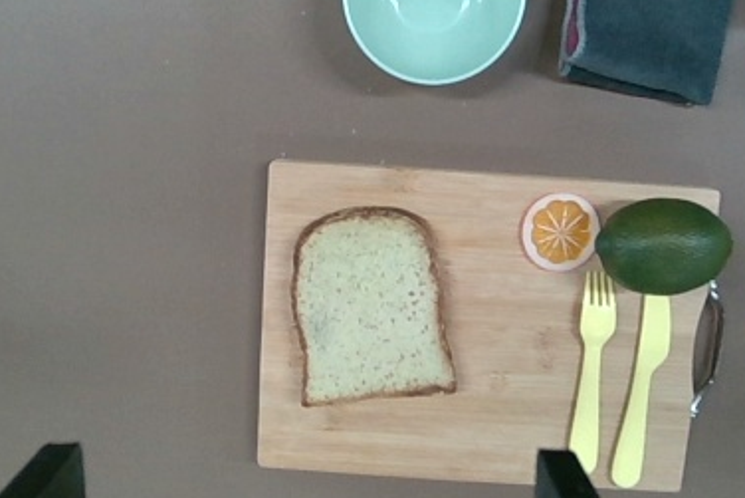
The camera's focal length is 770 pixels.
From the camera's view, the orange slice is located, with respect to the hand, on the right.
Toward the orange slice, the wooden cutting board at pixel (510, 312) must move in the image in this vertical direction: up.
To avoid the wooden cutting board at pixel (510, 312), the gripper should sidestep left.
